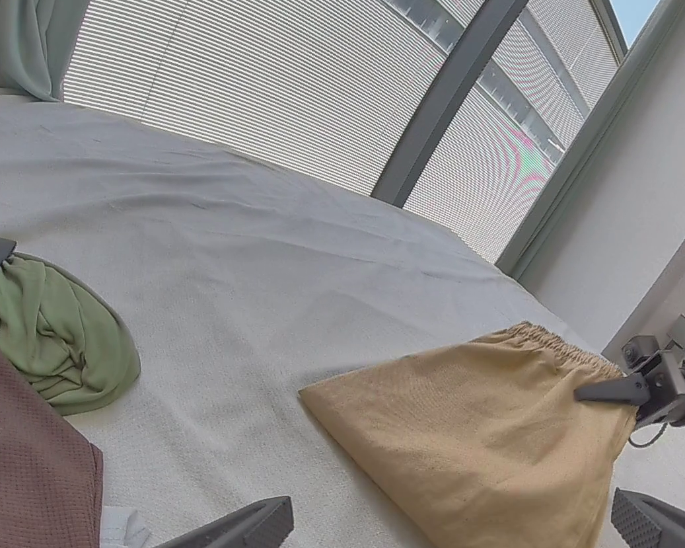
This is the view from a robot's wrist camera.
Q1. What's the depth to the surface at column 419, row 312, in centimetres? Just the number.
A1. 56.3

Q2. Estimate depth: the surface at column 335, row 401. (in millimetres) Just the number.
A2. 274

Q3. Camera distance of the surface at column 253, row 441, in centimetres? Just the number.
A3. 23.4

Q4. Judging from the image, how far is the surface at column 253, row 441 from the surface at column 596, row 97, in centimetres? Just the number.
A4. 252.6

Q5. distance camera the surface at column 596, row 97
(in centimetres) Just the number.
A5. 168.8

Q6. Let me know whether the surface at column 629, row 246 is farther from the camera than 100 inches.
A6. No.

